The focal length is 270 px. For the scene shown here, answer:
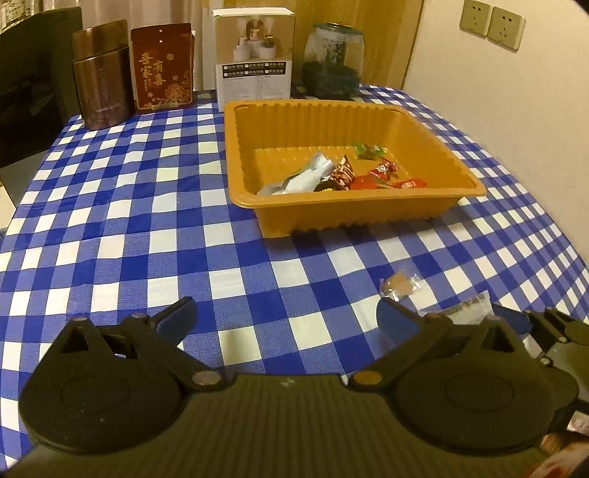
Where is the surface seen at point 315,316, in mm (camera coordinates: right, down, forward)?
(23, 68, 212)

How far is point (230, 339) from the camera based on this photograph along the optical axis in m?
0.191

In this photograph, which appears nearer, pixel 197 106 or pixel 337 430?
pixel 337 430

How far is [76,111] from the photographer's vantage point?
49.5 cm

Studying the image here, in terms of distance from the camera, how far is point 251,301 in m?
0.216

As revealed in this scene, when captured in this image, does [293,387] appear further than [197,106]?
No

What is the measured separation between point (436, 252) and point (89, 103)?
57.1 centimetres

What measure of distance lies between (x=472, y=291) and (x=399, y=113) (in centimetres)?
28.1

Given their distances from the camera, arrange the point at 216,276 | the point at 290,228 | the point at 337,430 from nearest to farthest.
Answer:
the point at 337,430 < the point at 216,276 < the point at 290,228

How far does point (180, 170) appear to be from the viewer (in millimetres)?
324

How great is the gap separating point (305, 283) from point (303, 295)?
0.012 meters

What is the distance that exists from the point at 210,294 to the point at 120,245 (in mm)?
109

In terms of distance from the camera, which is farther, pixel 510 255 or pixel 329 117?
pixel 329 117

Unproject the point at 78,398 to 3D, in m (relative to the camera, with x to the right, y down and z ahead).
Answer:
(-0.048, 0.039, 0.041)

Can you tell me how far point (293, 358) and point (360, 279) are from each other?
9.5 centimetres

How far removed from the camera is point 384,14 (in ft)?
1.616

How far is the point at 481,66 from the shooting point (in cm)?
41.1

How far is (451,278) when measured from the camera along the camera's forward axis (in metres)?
0.244

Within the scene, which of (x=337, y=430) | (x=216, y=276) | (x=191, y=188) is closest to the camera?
(x=337, y=430)

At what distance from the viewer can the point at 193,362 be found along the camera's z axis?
6.5cm

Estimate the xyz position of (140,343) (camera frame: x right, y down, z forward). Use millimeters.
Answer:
(-45, 34, 70)

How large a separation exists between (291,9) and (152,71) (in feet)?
1.051

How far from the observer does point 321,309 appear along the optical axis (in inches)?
8.57
